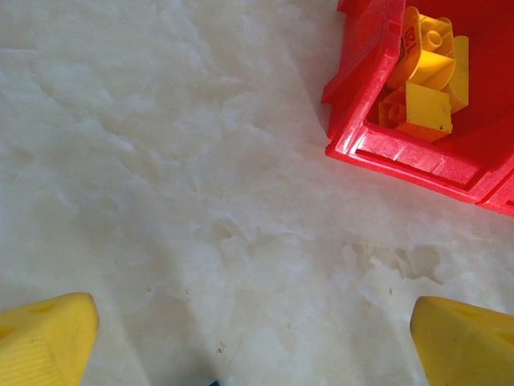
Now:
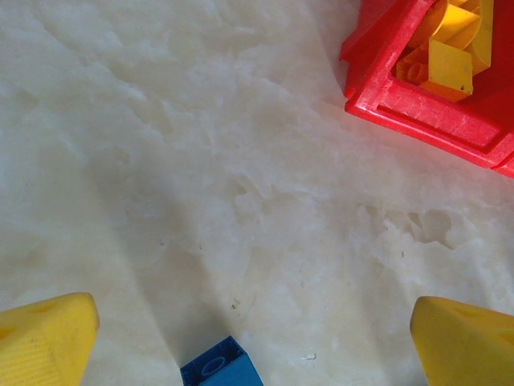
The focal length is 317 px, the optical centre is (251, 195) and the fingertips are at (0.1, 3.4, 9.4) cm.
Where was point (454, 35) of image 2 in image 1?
[430, 77]
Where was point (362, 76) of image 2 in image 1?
[341, 121]
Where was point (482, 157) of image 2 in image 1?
[464, 193]
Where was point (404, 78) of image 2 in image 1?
[385, 118]
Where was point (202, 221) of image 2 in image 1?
[189, 266]
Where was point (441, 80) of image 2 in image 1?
[419, 121]
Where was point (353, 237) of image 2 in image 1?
[340, 276]
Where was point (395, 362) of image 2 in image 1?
out of view
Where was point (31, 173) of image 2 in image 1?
[26, 225]
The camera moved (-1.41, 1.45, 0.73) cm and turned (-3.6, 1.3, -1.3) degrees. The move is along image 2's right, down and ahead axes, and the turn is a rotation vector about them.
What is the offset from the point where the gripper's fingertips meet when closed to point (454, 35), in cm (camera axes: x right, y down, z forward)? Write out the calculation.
Same point in image 1: (430, 77)
Lens distortion: small
With the camera's turn undone = (430, 77) rotated by (3.6, -1.3, 1.3) degrees = (428, 60)
Disparity in x = 428 − 454 = -26 px
Pixels from centre = 428 − 251 = 177 px
Depth = (focal length × move right − pixels from centre × move ahead) / disparity = (317 × (-1.41) − 177 × 0.73) / (-26) = (-446.97 − 129.21) / (-26) = -576.18 / (-26) = 22.2 cm
Right of the camera ≈ 14.4 cm
Down from the camera ≈ -11.3 cm
Offset = (right, down, depth) − fingertips = (14.4, -11.3, 22.2) − (0.1, 3.4, 9.4) = (14.3, -14.7, 12.8) cm
If I closed now, would that point be between the fingertips? no
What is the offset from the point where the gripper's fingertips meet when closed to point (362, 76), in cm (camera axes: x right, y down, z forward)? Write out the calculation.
Same point in image 1: (341, 121)
Lens distortion: small
With the camera's turn undone = (341, 121) rotated by (3.6, -1.3, 1.3) degrees = (337, 102)
Disparity in y = 102 − 76 = 26 px
Pixels from centre = 102 − 195 = -93 px
Depth = (focal length × move down − pixels from centre × move ahead) / disparity = (317 × 1.45 − (-93) × 0.73) / 26 = (459.65 − (-67.89)) / 26 = 527.54 / 26 = 20.3 cm
Right of the camera = (x − centre x) × depth / focal length = (362 − 251) × 20.3 / 317 = 7.1 cm
Down from the camera = (y − centre y) × depth / focal length = (76 − 195) × 20.3 / 317 = -7.6 cm
Offset = (right, down, depth) − fingertips = (7.1, -7.6, 20.3) − (0.1, 3.4, 9.4) = (7.0, -11.0, 10.9) cm
If I closed now, would that point be between the fingertips? no
